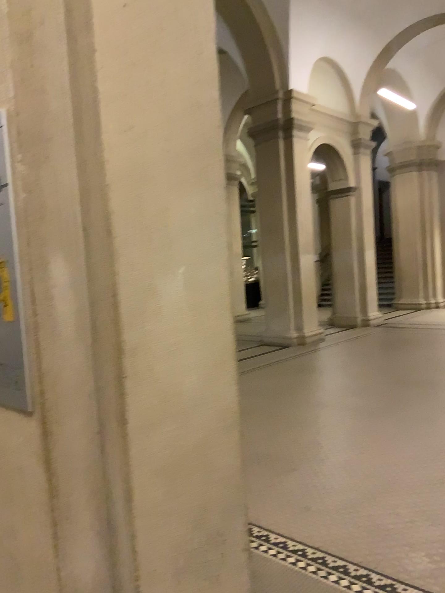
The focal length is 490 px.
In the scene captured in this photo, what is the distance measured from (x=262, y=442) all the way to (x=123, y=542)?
9.11 ft

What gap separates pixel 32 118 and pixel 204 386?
3.39 ft

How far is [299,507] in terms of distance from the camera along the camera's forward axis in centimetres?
311

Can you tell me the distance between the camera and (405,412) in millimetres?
4680

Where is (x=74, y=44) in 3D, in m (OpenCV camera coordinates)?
(-0.45, -0.76, 1.51)

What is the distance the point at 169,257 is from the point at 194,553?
40.4 inches

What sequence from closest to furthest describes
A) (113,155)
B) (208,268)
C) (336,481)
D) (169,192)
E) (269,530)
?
(113,155) → (169,192) → (208,268) → (269,530) → (336,481)

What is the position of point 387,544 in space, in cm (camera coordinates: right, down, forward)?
(89, 137, 265)

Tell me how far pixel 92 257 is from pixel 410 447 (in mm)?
3339

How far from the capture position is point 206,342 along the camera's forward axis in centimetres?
177

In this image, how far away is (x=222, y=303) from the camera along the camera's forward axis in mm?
1836

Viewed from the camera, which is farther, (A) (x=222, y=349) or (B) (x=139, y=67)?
(A) (x=222, y=349)

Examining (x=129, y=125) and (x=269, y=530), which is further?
(x=269, y=530)

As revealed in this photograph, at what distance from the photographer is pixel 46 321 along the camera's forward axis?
1473 millimetres

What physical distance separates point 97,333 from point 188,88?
2.95 ft

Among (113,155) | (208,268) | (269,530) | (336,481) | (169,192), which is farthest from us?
(336,481)

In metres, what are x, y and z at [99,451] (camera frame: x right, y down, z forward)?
(-0.40, 0.53, 1.60)

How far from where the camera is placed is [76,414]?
5.02ft

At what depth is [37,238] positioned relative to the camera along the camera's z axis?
1.46 m

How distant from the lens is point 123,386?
151 cm

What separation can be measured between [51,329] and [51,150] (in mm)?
538

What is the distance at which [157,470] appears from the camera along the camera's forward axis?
159cm
